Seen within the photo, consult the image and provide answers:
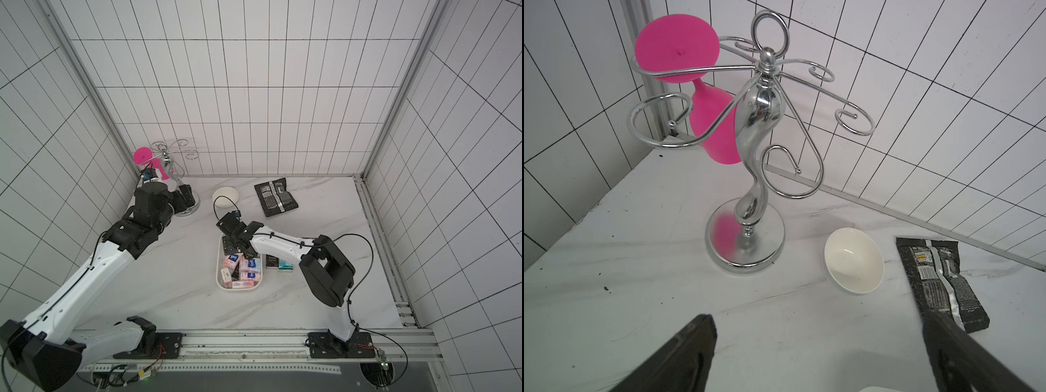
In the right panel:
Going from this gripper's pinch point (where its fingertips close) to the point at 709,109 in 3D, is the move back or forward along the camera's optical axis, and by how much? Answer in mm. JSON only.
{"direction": "forward", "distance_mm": 191}

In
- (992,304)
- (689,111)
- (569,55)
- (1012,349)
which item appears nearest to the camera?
(689,111)

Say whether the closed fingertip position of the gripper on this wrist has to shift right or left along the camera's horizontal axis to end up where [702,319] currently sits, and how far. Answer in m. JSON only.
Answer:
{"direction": "left", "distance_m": 0.046}

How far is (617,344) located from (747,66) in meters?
0.367

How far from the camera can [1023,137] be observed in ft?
1.197

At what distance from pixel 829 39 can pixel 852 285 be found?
406mm

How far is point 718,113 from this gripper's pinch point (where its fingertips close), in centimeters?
26.4

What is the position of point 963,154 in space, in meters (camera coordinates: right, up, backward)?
(0.383, 0.083, -0.424)

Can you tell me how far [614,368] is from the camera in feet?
1.010

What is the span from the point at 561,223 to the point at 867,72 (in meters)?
0.580

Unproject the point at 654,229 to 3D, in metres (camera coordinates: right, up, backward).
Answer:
(-0.226, -0.056, -0.422)

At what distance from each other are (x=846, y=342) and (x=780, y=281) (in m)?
0.148

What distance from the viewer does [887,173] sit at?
1.667 feet

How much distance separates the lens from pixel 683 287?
0.373m

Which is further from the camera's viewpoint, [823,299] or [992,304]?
[992,304]

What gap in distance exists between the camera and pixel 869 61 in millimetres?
368

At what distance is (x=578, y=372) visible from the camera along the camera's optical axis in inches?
11.92

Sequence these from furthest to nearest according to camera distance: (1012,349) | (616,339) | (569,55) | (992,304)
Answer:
(992,304)
(1012,349)
(569,55)
(616,339)

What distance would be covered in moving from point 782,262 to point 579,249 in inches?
12.48

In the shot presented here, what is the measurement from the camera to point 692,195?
478mm

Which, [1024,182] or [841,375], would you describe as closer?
[841,375]

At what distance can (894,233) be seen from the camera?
1.687ft

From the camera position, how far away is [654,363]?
0.073m

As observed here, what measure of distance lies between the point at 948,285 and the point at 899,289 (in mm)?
116

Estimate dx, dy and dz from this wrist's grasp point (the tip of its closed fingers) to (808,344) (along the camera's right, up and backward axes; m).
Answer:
(0.027, -0.174, -0.256)

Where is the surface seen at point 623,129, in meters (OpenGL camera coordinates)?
(-0.315, 0.122, -0.484)

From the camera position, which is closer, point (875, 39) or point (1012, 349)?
point (875, 39)
